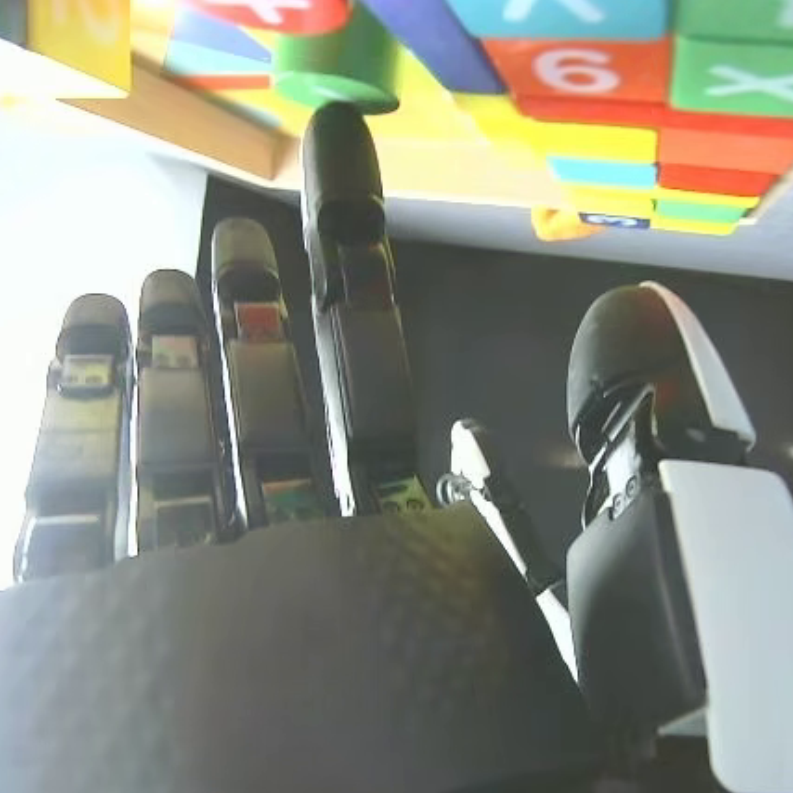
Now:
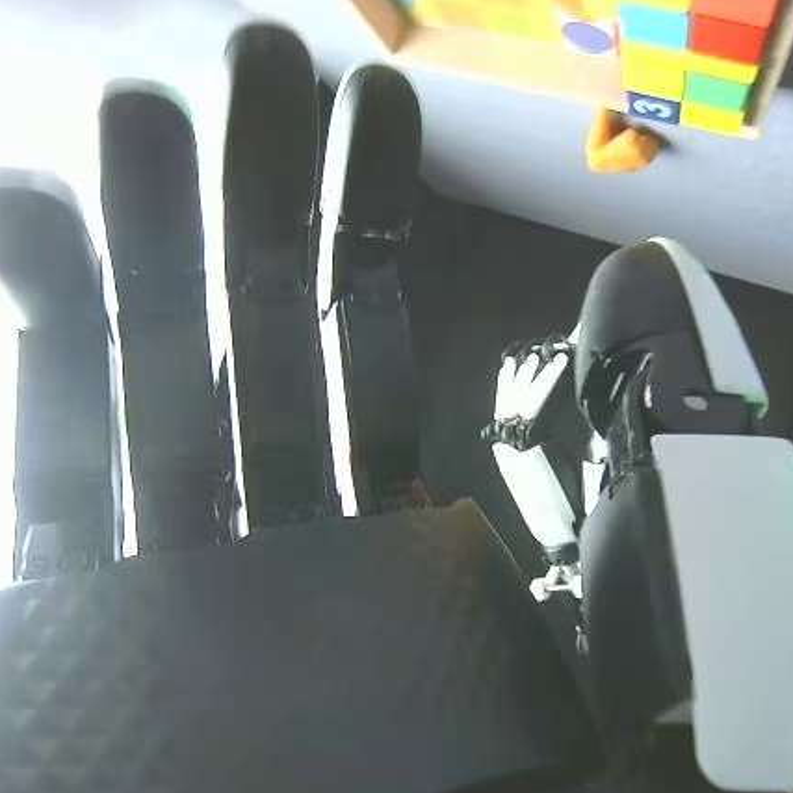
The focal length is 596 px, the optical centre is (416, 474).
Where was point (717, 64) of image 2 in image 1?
[702, 196]
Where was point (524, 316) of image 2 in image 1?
[496, 351]
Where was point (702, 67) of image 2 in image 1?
[679, 198]
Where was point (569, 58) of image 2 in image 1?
[488, 154]
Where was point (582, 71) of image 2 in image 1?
[508, 169]
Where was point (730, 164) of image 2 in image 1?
hidden
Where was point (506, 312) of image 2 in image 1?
[475, 351]
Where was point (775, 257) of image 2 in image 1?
[767, 261]
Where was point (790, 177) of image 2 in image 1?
[785, 212]
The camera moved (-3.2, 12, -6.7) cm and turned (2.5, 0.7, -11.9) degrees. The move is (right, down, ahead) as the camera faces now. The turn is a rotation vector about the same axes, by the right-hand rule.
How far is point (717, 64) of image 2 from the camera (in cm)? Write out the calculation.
Match in image 1: (702, 196)
Lens distortion: too large to triangulate
Depth ≈ 24.2 cm
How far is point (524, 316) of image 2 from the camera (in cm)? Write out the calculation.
Match in image 1: (496, 351)
Lens distortion: small
Without the rotation = (496, 351) rotated by (-2.5, -0.7, 11.9) degrees = (509, 396)
Parallax in y = 396 − 316 = 80 px
Pixels from centre = 396 − 474 = -78 px
Depth = (focal length × move down − pixels from centre × move ahead) / parallax = (596 × 12 − (-78) × (-6.7)) / 80 = (7152 − 522.6) / 80 = 6629.4 / 80 = 82.9 cm
